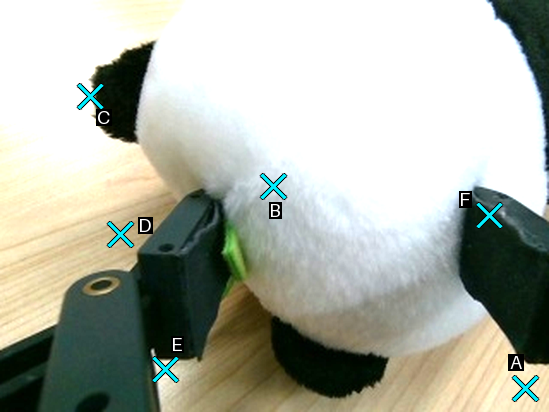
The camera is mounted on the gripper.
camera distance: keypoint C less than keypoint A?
Nope.
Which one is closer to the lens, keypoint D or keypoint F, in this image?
Keypoint F.
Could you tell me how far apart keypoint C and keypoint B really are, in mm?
152 millimetres.
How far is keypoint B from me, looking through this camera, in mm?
98 millimetres.
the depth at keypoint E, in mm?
131 millimetres.
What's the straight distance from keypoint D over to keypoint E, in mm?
58 millimetres.
